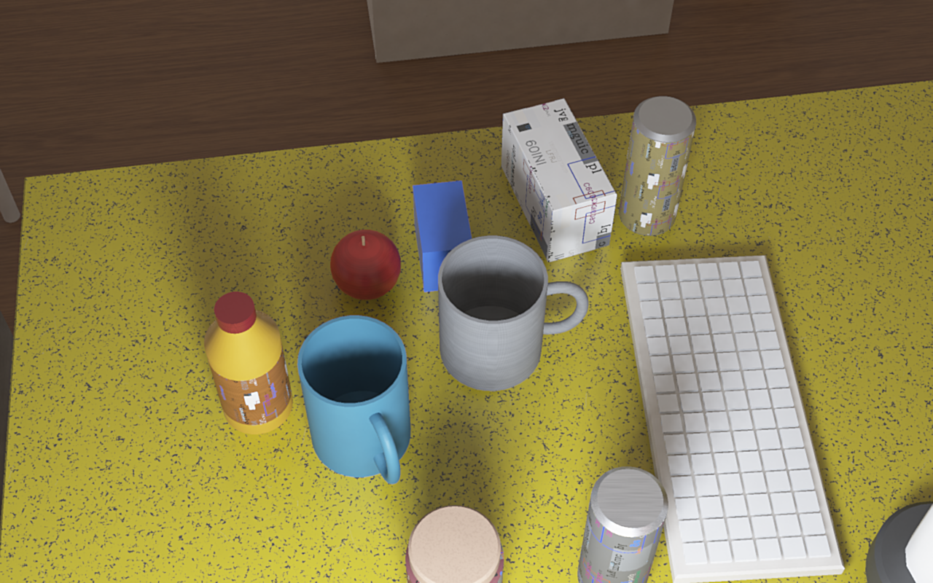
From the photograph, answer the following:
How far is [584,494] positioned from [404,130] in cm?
144.1

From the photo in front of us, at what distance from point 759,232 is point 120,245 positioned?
0.586 metres

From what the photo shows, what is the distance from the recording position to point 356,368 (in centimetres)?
104.8

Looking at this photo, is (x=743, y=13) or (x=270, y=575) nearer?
(x=270, y=575)

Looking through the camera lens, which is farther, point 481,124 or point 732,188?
point 481,124

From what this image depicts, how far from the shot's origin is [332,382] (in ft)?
3.445

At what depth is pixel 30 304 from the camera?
1.132 meters

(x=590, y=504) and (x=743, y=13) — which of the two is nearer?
(x=590, y=504)

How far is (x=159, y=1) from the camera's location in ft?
8.457

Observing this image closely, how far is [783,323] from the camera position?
1123 millimetres

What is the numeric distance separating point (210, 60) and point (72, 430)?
5.049 ft

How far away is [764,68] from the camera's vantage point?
2474 mm

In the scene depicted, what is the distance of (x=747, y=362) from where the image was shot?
3.541 feet

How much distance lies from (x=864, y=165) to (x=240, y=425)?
0.639 m

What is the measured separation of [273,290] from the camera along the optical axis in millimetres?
1142

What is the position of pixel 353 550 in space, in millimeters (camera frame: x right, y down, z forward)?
(-87, 201, 996)

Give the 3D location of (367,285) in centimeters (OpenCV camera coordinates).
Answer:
(-8.5, -0.5, 109.9)

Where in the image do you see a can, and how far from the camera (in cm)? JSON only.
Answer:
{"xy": [656, 165], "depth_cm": 109.7}
